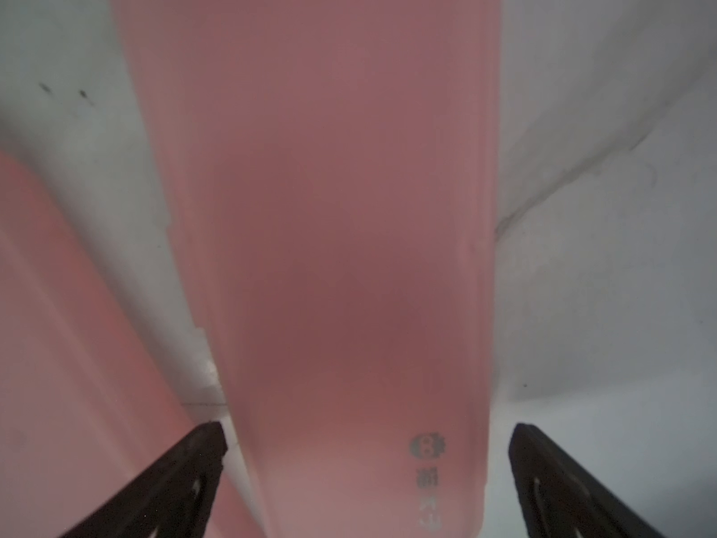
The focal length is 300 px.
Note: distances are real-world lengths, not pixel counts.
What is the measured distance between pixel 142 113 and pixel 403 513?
149 mm

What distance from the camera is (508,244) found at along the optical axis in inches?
3.44

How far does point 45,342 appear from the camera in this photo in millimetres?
97

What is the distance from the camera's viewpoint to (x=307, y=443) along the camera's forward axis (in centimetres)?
10.6

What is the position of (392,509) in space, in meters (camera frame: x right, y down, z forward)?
(0.014, 0.087, 0.116)

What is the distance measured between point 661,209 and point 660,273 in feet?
0.063

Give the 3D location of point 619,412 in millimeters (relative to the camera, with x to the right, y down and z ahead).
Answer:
(95, 48, 105)

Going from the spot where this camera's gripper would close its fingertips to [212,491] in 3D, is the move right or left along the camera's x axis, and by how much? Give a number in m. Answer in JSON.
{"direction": "left", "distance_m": 0.048}

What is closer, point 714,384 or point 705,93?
point 705,93

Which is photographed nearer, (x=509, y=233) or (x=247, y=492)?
(x=509, y=233)

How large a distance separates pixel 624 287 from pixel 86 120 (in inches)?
6.21

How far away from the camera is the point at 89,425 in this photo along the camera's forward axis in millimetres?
107

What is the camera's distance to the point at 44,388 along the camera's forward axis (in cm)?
10.3

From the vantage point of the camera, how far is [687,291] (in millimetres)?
91

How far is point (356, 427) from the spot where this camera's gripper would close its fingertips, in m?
0.010

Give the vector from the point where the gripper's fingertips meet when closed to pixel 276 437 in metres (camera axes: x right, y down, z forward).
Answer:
(-0.032, 0.004, 0.011)

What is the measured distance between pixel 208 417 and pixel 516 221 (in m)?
0.116

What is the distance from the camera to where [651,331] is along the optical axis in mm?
95

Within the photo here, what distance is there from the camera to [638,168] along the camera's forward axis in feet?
0.264

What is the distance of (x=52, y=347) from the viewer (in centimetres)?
9.8

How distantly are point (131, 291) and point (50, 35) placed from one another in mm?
61

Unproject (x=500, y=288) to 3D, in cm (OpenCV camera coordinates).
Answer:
(4.4, 0.6, 9.2)

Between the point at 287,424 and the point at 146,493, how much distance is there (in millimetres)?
42

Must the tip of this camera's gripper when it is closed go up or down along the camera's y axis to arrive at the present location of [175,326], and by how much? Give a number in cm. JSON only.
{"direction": "up", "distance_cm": 3.4}
